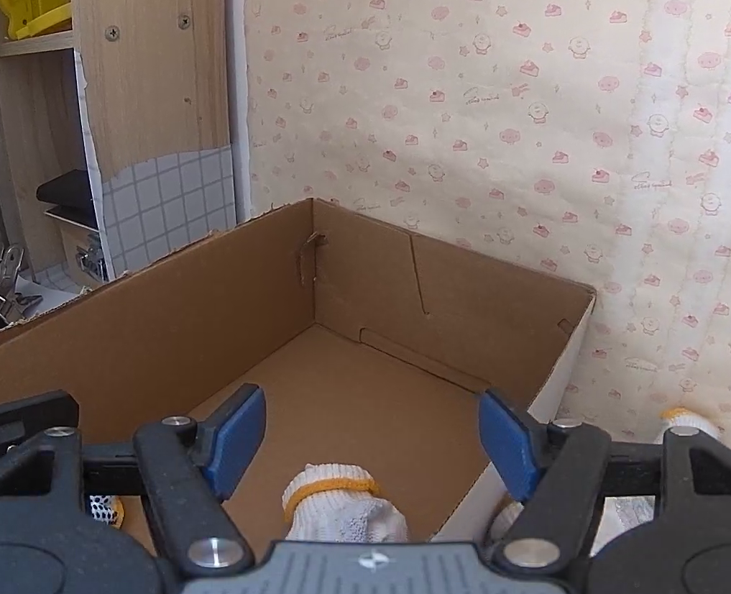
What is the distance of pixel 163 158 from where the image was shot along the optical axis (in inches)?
14.83

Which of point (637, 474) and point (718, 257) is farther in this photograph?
point (718, 257)

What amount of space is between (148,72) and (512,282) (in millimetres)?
290

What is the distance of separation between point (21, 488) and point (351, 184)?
13.43 inches

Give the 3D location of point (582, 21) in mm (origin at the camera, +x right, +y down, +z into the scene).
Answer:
(116, -146, 243)

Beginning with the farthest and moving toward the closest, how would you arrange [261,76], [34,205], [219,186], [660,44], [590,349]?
[34,205] > [219,186] > [261,76] > [590,349] > [660,44]

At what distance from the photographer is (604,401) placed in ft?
1.124

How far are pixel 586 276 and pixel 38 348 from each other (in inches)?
12.64

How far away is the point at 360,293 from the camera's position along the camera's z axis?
1.371 ft

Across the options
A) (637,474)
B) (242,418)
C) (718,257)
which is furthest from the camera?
(718,257)

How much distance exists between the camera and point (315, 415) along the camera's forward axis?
1.244 feet

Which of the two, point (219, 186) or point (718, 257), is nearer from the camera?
point (718, 257)

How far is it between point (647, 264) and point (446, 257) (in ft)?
0.430

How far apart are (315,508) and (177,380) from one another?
149 millimetres

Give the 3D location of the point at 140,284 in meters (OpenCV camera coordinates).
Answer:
(-0.135, -0.006, 0.304)

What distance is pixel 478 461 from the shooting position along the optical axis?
0.344 metres

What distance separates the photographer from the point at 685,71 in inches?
8.71

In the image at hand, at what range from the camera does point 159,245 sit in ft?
1.320

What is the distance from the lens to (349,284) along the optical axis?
1.379ft

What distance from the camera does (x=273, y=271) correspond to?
0.402 m

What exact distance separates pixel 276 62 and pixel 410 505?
0.321m

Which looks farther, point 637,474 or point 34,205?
point 34,205

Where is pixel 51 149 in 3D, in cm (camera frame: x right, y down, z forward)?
(-32.7, -14.8, 47.4)
